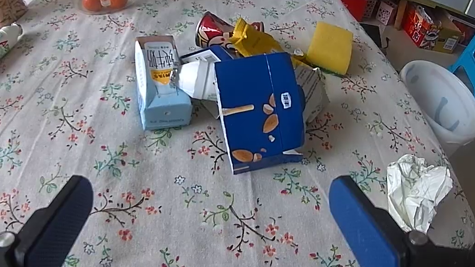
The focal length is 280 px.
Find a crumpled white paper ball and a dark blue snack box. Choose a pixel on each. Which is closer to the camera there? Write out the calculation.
Crumpled white paper ball: pixel (417, 190), depth ~ 18.4 cm
Dark blue snack box: pixel (260, 112), depth ~ 24.1 cm
Compare the depths: 18.4 < 24.1
Answer: crumpled white paper ball
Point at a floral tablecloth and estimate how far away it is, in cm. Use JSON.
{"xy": [59, 169], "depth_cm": 24.2}
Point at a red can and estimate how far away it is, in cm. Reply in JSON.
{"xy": [214, 29], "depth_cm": 34.9}
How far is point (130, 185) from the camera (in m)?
0.241
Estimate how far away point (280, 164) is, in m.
0.265
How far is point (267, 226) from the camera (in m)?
0.220
